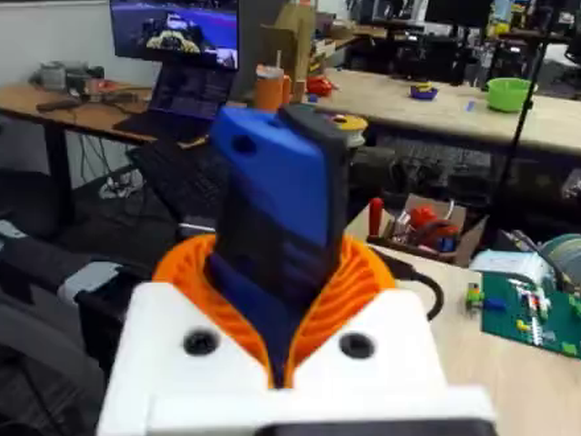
**distance from camera to the surface at column 91, row 78? Give it in centimeters.**
214

**If you measured straight from the surface at column 20, row 253 to the surface at column 130, row 213 with a ruler, what would you get? Give it in centimeters.**
230

**Please tell me the depth of the surface at column 130, row 213 as seen from the camera. Give it in centimeters.**
265

**Please give distance of the surface at column 483, row 54 from the surface at column 555, row 138. Give it in centimeters.**
298

